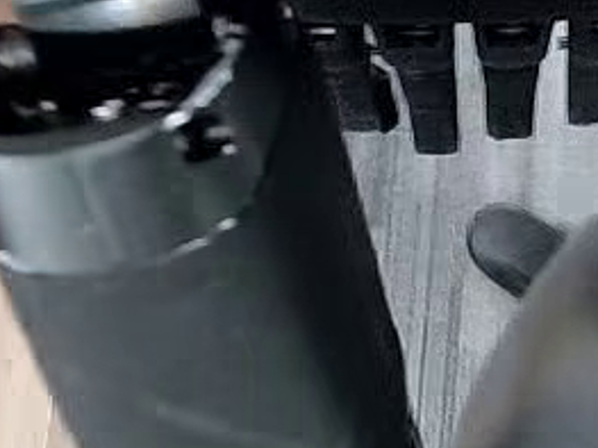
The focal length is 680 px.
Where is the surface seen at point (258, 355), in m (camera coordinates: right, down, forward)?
(-0.004, 0.013, 0.072)

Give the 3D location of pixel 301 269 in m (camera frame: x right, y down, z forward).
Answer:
(0.001, 0.005, 0.070)

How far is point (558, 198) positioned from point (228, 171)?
1.907 ft

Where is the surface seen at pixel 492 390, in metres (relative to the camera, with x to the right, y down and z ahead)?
(0.033, 0.028, 0.114)

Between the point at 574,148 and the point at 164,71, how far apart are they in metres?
0.59

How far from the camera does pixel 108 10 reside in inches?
2.48

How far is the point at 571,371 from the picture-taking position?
0.324 ft

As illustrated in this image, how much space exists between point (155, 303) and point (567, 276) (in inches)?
3.17

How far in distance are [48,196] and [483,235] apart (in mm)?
588

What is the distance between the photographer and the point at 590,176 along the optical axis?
0.58 m

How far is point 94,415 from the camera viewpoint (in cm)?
7.9

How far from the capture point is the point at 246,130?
0.06 metres

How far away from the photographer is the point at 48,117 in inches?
2.63

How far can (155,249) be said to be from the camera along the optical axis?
0.210 feet

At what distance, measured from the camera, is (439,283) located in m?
0.64

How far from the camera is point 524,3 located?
71 millimetres
